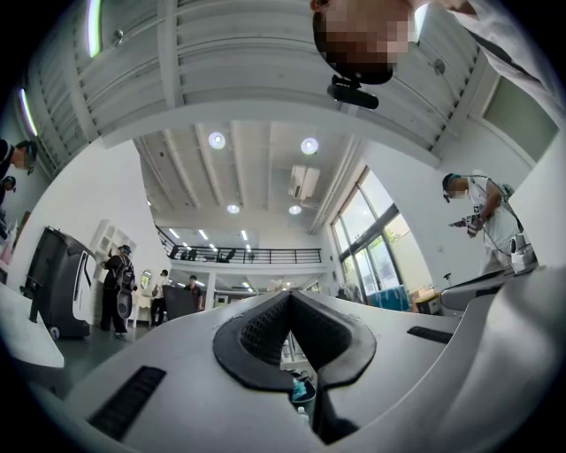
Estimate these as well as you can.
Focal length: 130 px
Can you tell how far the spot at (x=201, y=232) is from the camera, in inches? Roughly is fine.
Roughly 231 inches.

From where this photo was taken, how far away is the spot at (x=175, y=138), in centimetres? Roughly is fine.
Roughly 354 centimetres.

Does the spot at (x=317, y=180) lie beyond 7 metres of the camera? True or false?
False.

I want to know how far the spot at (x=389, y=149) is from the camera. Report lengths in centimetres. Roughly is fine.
Roughly 239 centimetres.

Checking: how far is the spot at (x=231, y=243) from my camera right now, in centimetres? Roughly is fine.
Roughly 644 centimetres.

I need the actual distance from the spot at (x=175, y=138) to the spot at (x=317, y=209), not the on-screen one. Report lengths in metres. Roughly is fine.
Roughly 6.56 metres.

